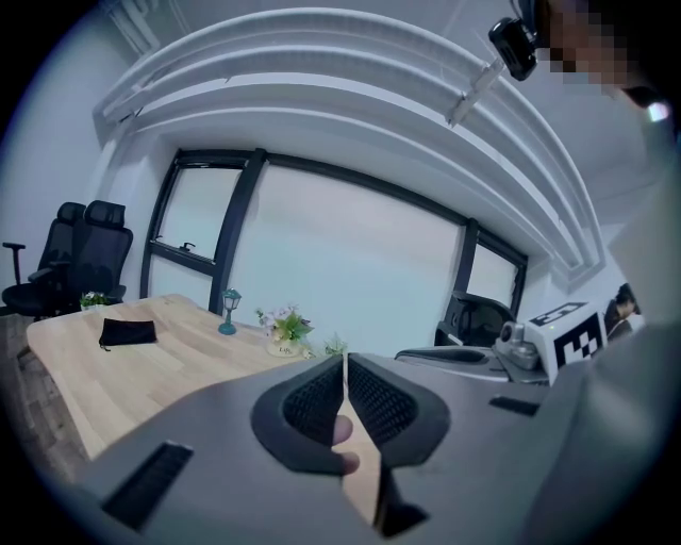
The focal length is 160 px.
How far back from the lens is the spot at pixel (355, 313)?
104.6 cm

Which has the larger depth value, the spot at pixel (263, 339) or the spot at pixel (435, 271)?
the spot at pixel (435, 271)

Work out whether the spot at pixel (378, 167) or the spot at pixel (434, 291) is the more distant one.
the spot at pixel (434, 291)

